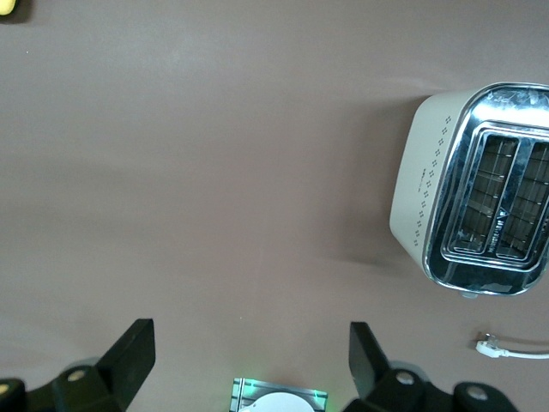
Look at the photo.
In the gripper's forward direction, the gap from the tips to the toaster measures 10.1 inches.
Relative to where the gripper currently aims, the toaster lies 10.1 inches to the right and 0.8 inches up.
